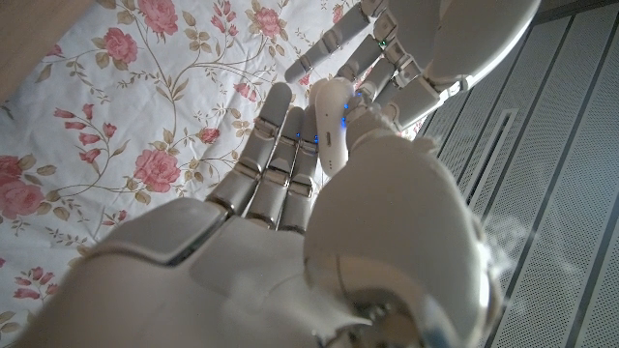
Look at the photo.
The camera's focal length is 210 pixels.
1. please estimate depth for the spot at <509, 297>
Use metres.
0.940 metres
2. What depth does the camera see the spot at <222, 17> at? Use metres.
0.447 metres
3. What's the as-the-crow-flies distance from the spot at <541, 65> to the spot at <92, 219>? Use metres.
2.126 metres
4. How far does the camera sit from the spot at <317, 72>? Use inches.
23.0 inches
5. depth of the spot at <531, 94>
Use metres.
1.253 metres
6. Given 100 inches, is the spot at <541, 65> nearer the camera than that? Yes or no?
yes
